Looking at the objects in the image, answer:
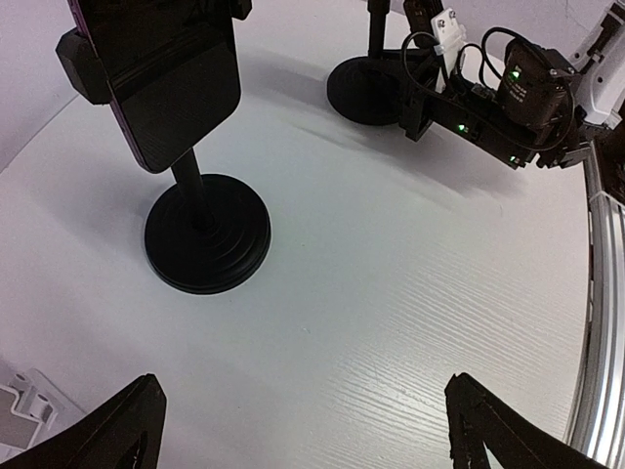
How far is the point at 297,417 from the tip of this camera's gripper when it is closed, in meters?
0.155

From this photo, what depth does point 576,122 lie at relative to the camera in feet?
0.759

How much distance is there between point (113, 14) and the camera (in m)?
0.083

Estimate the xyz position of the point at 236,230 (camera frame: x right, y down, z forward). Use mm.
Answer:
(-55, 1, 272)

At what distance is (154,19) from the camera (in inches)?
3.84

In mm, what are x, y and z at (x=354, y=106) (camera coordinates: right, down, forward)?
(58, -138, 357)

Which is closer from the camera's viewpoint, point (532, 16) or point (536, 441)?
point (536, 441)

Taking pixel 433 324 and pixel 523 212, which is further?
pixel 523 212

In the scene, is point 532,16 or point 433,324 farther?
point 532,16

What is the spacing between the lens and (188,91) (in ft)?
0.443

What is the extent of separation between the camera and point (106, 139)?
33.1 cm

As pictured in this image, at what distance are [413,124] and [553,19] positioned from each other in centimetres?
46.1

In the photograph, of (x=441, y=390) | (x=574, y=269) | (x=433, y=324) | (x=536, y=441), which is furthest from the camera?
(x=574, y=269)

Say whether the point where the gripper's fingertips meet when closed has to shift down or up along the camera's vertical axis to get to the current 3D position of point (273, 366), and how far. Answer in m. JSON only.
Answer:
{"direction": "down", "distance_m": 0.052}

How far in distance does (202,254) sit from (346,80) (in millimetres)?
265

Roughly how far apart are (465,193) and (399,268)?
0.125m

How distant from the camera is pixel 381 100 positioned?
1.180 feet

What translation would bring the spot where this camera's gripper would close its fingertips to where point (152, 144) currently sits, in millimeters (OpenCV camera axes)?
(-67, -90, 41)

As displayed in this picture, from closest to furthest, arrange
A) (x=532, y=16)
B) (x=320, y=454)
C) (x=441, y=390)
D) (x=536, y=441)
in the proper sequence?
(x=536, y=441) < (x=320, y=454) < (x=441, y=390) < (x=532, y=16)

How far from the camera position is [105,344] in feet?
0.756

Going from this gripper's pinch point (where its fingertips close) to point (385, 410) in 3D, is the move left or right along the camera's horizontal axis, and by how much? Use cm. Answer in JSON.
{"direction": "right", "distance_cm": 6.4}

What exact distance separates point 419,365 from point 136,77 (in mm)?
269

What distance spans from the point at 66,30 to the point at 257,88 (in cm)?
28.9

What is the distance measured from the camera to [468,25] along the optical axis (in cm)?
51.1

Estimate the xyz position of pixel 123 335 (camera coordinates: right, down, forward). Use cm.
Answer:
(-14.8, 8.8, 23.6)

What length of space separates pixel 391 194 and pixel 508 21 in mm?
490

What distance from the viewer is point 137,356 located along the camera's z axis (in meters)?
0.229
